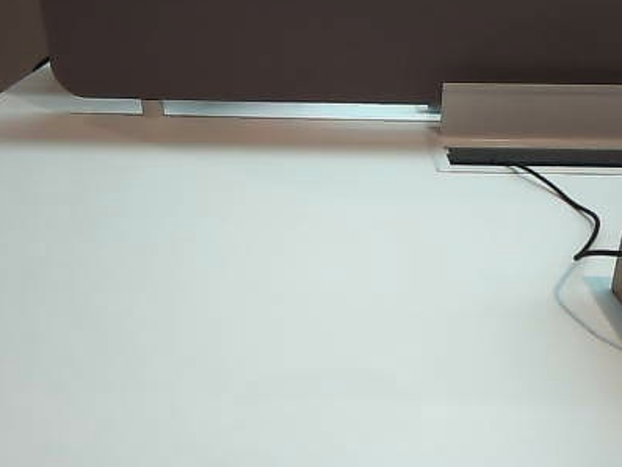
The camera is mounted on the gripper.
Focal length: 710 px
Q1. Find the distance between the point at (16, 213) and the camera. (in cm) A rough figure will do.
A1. 58 cm

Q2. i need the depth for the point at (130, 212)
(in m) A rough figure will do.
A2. 0.58 m

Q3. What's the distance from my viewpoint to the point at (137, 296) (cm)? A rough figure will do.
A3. 46 cm

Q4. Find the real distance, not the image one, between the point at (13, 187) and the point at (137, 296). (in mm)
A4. 239 mm

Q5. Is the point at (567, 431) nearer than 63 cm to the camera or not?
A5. Yes

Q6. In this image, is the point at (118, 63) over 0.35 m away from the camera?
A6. Yes

